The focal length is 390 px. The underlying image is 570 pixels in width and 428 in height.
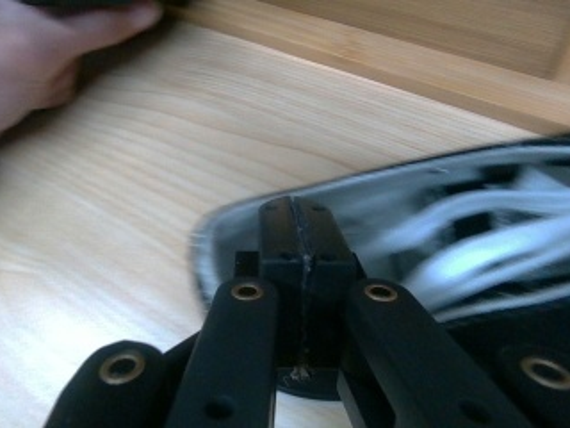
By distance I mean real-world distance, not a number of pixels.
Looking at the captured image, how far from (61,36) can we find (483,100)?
0.19m

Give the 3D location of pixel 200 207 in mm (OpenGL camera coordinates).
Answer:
(-41, 3, -186)

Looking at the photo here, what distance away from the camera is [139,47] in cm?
23.2

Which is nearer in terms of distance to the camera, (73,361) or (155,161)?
(73,361)

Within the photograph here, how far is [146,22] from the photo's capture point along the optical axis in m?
0.19

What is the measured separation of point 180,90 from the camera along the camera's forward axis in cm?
21.5

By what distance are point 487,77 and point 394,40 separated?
48mm

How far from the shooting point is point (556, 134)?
6.93 inches

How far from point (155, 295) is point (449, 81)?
16.9cm

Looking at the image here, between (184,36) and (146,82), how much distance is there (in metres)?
0.04

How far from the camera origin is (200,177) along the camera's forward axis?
7.59 inches

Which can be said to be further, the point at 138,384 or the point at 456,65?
the point at 456,65

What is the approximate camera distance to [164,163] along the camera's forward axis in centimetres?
19.8

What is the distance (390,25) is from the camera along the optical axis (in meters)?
0.21

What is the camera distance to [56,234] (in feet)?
0.62

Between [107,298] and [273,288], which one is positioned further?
[107,298]

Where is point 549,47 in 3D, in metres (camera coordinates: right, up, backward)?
(0.124, 0.079, -0.192)

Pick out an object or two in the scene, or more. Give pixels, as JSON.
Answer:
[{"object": "sneaker", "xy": [480, 241]}]
